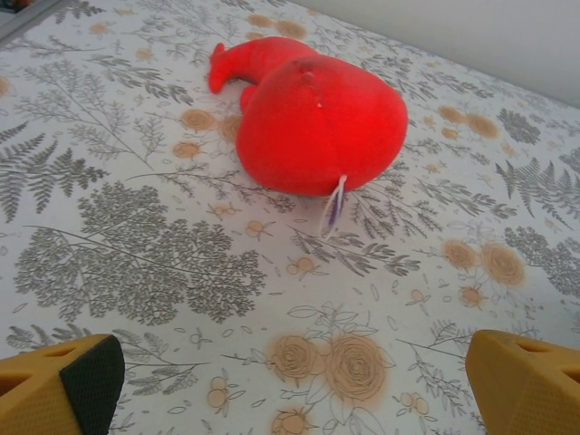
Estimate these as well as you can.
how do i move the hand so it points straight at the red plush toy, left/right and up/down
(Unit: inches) The move is 0.8 inches right and 1.0 inches up.
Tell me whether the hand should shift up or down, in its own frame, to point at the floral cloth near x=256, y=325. To aim directly at the floral cloth near x=256, y=325, the end effector must shift, in its own frame, down.
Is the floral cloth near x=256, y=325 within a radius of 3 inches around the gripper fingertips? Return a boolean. False
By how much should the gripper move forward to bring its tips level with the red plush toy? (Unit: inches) Approximately 6.3 inches.
